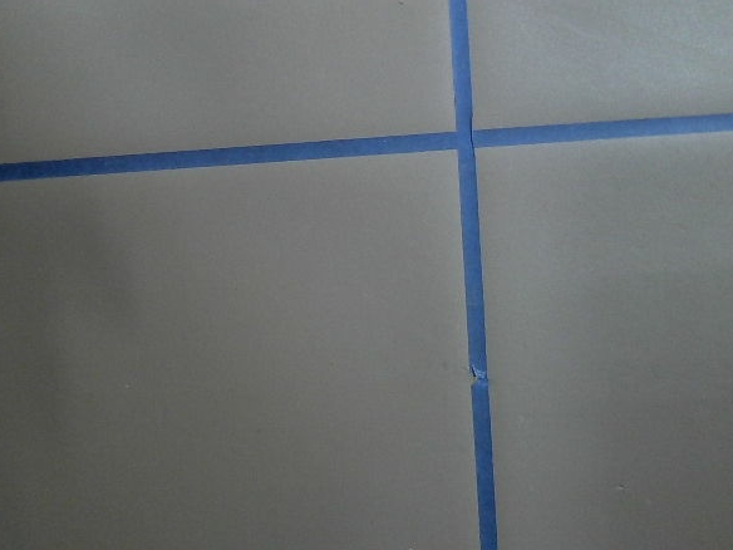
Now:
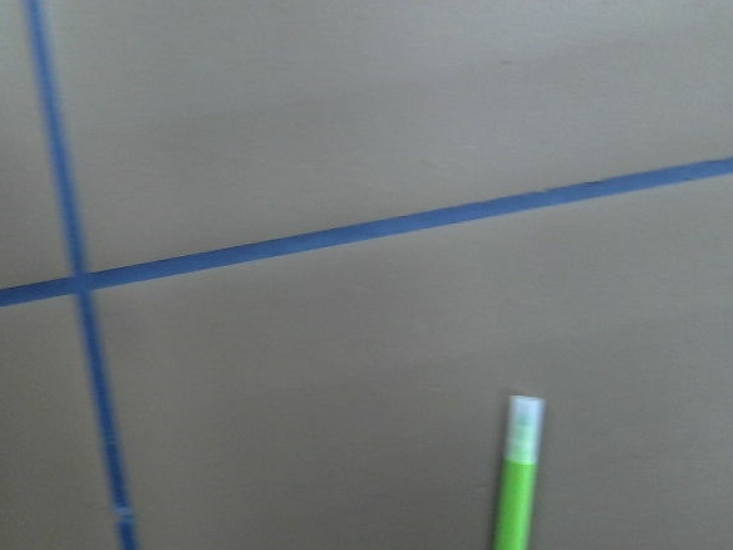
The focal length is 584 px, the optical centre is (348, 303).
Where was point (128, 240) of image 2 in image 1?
[518, 101]
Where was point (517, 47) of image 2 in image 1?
out of view
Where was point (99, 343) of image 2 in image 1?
[476, 202]
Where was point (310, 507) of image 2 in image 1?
[667, 393]
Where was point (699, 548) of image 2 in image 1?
out of view
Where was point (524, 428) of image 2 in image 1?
out of view
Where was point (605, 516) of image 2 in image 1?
out of view
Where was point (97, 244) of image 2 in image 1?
[487, 101]
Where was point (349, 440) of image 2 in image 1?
[716, 329]
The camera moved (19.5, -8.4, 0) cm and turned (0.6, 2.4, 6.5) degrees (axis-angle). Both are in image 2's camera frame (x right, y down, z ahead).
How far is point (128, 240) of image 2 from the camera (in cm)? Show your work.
In image 1: (518, 101)
Lens distortion: small
Corrected for the turn = (518, 101) rotated by (-0.6, -2.4, -6.5) degrees = (468, 94)
Shift in x = 468 − 128 = 340 px
Pixels from centre = 468 − 348 = 120 px
Depth = (focal length × move right − pixels from centre × move ahead) / shift = (584 × 19.5 − 120 × 0) / 340 = (11388 − 0) / 340 = 11388 / 340 = 33.5 cm
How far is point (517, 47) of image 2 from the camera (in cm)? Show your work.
In image 1: out of view, so can't triangulate
Estimated depth ≈ 33.7 cm
